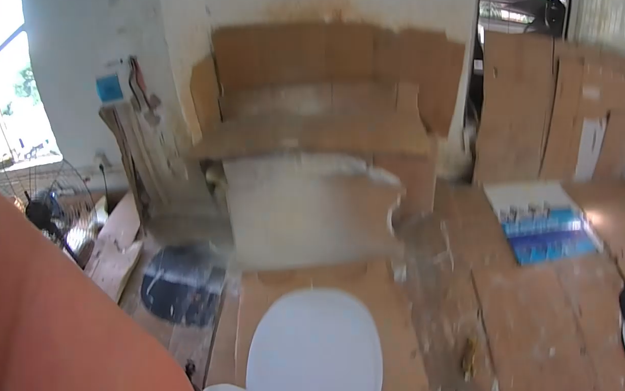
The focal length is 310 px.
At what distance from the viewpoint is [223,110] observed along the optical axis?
1.27 meters

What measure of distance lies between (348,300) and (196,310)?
0.51 metres

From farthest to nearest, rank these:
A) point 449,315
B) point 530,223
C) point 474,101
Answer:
point 474,101, point 530,223, point 449,315

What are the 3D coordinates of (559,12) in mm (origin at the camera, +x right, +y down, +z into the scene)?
(1180, -927, 972)

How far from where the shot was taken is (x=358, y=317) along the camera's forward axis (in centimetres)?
84.8

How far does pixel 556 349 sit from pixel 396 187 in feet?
2.54

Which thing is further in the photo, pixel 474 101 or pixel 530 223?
pixel 474 101

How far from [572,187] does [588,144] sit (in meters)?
0.26

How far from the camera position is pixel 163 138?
1.06 metres

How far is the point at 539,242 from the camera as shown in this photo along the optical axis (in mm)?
987

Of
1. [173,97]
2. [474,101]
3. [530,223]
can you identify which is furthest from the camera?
[474,101]

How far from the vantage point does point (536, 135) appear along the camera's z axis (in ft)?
3.70

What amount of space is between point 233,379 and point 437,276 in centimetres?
72.8

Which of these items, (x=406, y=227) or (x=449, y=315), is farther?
(x=406, y=227)

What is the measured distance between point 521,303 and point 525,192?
62.0cm

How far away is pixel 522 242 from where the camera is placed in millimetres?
1008

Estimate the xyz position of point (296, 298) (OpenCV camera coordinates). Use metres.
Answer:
(-0.057, 0.316, 0.925)

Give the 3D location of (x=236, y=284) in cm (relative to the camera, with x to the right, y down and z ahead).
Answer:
(-25.8, 29.3, 98.9)

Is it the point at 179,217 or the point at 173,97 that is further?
the point at 179,217

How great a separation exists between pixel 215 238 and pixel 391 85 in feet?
2.92

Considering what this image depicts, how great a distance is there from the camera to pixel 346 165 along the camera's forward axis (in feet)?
3.28

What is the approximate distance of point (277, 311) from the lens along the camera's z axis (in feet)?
2.96

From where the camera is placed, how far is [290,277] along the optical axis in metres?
0.99
